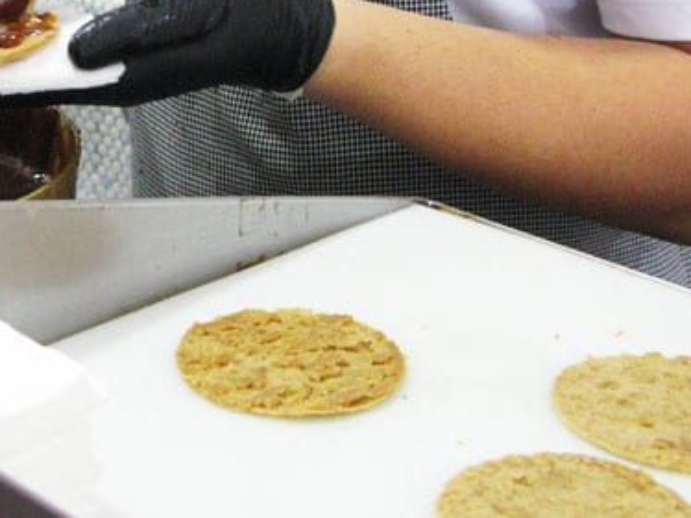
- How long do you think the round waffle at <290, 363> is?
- around 0.129 meters
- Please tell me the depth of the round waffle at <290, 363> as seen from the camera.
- around 1.085 meters
